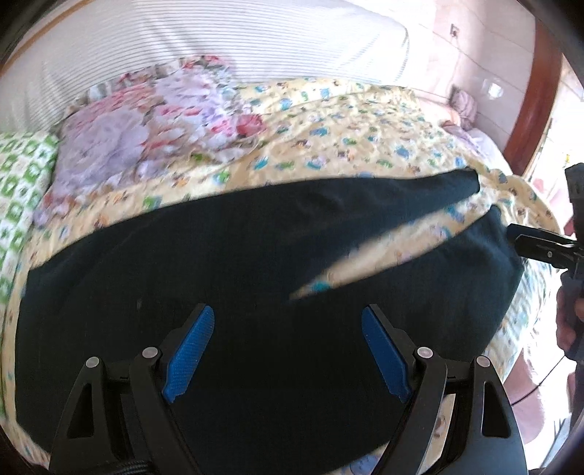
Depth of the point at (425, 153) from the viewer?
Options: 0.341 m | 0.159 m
0.341 m
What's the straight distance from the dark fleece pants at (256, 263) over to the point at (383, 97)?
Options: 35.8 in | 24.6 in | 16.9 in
24.6 in
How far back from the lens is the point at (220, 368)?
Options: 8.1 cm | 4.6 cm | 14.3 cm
14.3 cm
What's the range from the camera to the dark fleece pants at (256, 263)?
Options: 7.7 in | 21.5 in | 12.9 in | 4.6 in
7.7 in
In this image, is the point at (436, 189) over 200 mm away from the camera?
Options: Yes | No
Yes
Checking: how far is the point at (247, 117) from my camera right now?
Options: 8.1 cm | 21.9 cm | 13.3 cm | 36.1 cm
36.1 cm
